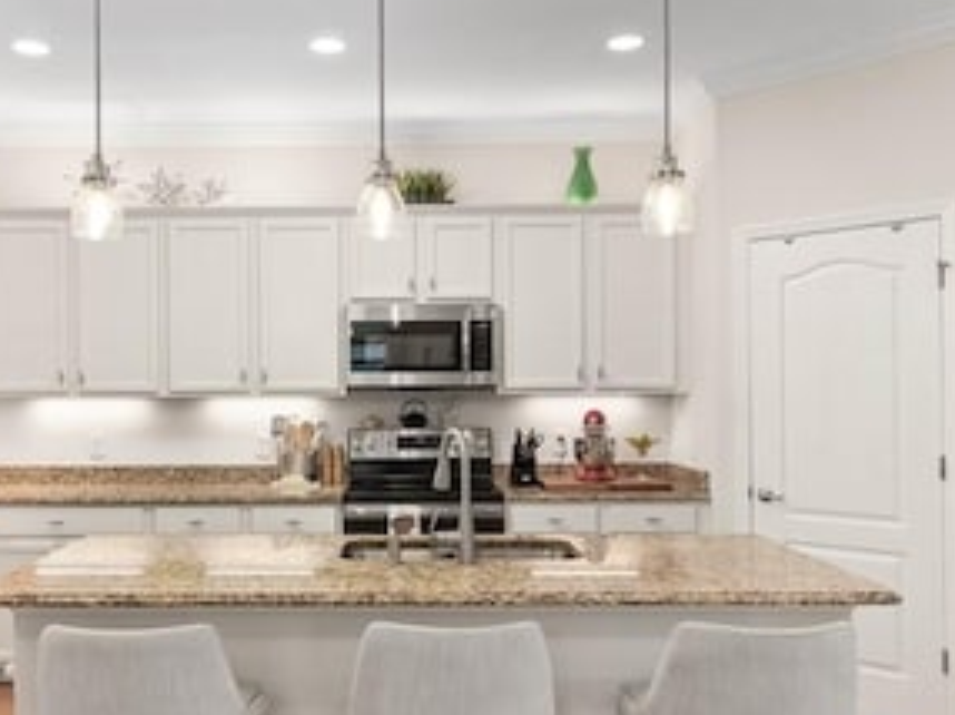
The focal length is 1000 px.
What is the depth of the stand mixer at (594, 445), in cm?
521.5
